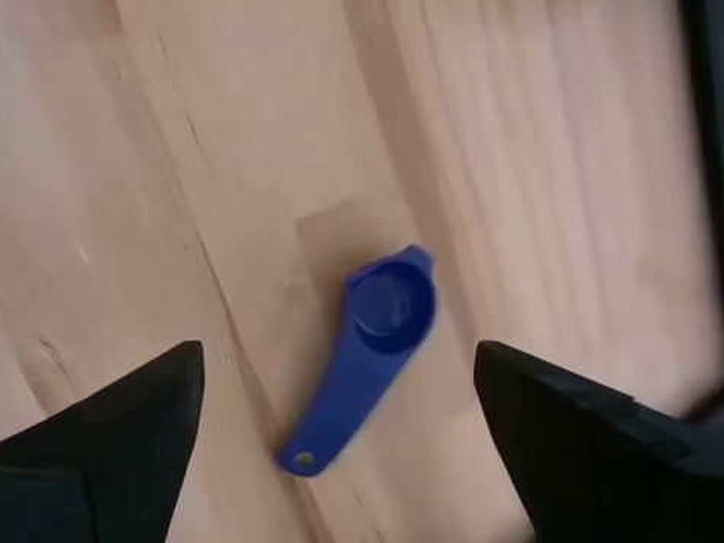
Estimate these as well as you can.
Figure out whether the dark blue top handle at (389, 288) lies left or right of the hand.

right

Report the distance the dark blue top handle lies ahead of the fingertips along the gripper's heading. (Unit: cm) Number only.

15.0

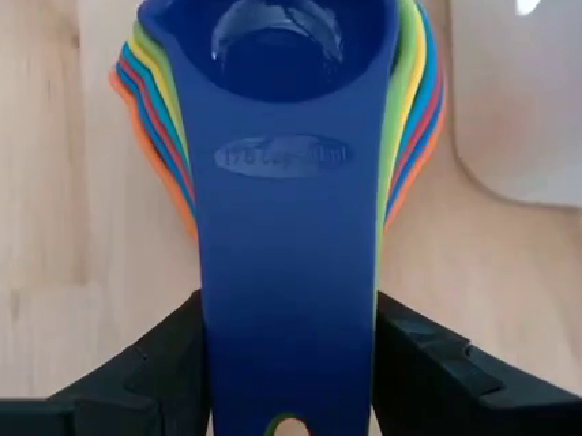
Report the distance the dark blue top handle lies ahead of the fingertips along the gripper's heading. (Unit: cm) Number only.

0.8

